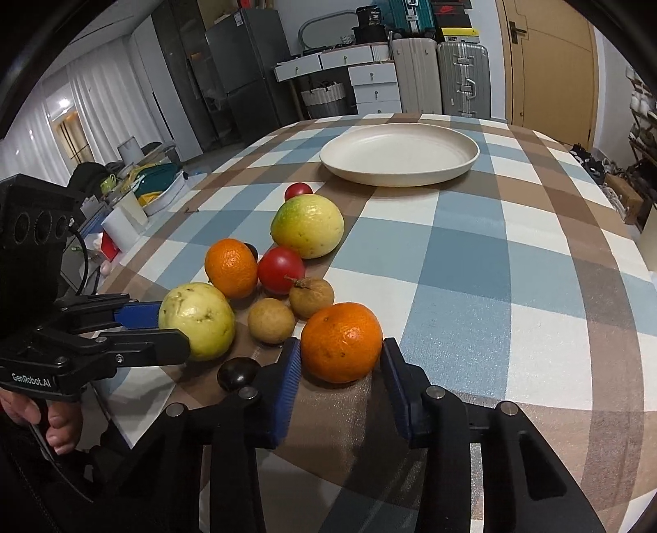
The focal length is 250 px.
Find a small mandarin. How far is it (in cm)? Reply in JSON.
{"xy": [342, 342], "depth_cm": 10.6}
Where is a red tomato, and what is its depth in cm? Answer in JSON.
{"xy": [281, 271], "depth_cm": 15.8}
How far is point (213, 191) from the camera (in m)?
0.36
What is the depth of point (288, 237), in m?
0.17
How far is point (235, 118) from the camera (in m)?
1.91
